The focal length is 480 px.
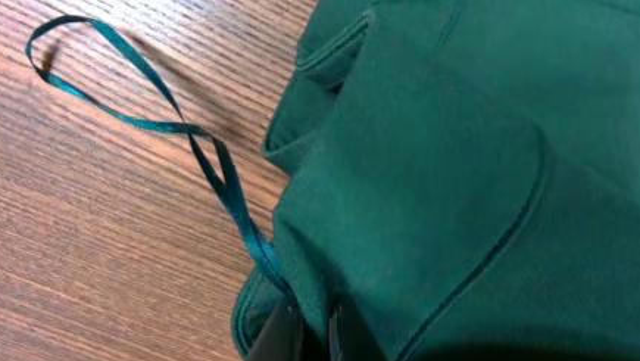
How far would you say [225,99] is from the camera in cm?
14.8

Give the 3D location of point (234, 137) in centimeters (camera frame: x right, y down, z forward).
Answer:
(-2.7, -1.4, 15.1)

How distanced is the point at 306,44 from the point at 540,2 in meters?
0.070

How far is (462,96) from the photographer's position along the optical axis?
0.141m

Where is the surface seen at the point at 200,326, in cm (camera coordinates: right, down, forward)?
(-4.1, 5.0, 16.9)

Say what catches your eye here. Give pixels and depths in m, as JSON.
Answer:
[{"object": "green fabric", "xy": [556, 103], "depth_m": 0.143}]

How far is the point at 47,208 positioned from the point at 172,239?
0.042 metres

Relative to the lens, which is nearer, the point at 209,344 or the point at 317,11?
the point at 317,11

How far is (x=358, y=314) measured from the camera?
0.275 ft

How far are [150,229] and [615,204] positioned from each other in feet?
0.487

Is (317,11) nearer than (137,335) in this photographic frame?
Yes

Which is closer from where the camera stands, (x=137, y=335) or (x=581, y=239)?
(x=581, y=239)

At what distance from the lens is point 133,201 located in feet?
0.514

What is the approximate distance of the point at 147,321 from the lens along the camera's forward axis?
16.8 cm

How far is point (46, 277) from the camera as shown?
0.164 meters

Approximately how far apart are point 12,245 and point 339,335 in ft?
0.446

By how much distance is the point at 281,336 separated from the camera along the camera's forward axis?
0.249 ft

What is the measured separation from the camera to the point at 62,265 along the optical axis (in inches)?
6.41
